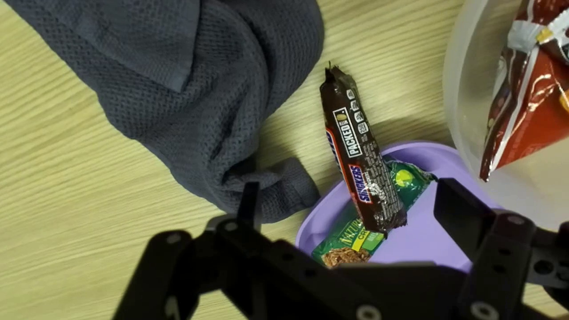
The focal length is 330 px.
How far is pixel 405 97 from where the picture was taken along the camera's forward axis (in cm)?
27.0

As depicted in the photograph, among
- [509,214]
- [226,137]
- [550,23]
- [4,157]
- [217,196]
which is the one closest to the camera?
[509,214]

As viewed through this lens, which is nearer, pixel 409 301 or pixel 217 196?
pixel 409 301

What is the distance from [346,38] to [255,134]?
10.5 cm

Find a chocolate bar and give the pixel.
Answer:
(360, 151)

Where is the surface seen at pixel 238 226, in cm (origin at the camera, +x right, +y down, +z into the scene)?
(-1.7, 2.4, 11.7)

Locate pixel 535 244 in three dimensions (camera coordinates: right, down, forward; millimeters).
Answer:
(84, 29, 110)

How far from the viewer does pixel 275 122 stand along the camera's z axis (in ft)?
0.951

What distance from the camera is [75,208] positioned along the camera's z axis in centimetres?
35.3

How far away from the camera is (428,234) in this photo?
0.323m

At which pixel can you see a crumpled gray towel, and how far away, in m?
(178, 115), 0.271 m

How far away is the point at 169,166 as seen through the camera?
0.306 m

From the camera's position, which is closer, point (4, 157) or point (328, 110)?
point (328, 110)

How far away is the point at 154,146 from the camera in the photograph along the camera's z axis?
0.966 feet

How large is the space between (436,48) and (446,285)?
0.705 ft

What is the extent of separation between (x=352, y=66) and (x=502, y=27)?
109 mm

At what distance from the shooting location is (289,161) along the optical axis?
0.968 ft

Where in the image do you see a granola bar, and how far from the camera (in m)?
(402, 179), 0.277 m

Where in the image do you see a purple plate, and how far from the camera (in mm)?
(428, 238), 325 mm

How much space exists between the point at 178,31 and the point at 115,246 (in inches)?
10.56

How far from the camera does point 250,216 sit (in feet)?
0.416
